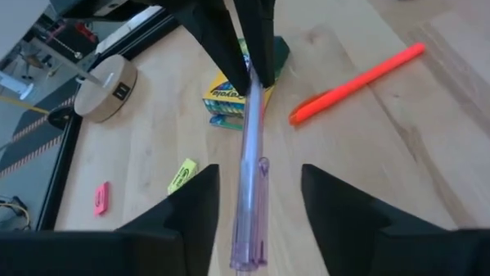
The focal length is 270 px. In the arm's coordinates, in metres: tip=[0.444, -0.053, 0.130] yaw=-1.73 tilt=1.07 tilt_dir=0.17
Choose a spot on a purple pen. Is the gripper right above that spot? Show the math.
Purple pen: pixel (250, 185)
Where the gripper would land: (261, 177)
Offset right in the image ≈ -0.001 m
Offset up in the image ≈ -0.007 m
Image right, in the arm's axes = (cos(yaw), sin(yaw)) = (cos(-1.73), sin(-1.73)) = (-0.159, -0.987)
Image up, in the arm's axes = (-sin(yaw), cos(yaw)) = (0.987, -0.159)
Move = offset right * image right + offset up * image up = -0.001 * (-0.159, -0.987) + (-0.007) * (0.987, -0.159) = (-0.007, 0.002) m
Goal = tip + move = (0.444, -0.053) + (-0.007, 0.002) = (0.437, -0.051) m
Distance to move = sqrt((-0.007)^2 + 0.002^2) = 0.007 m
Lined up (within 0.02 m)? 0.007 < 0.02, so yes
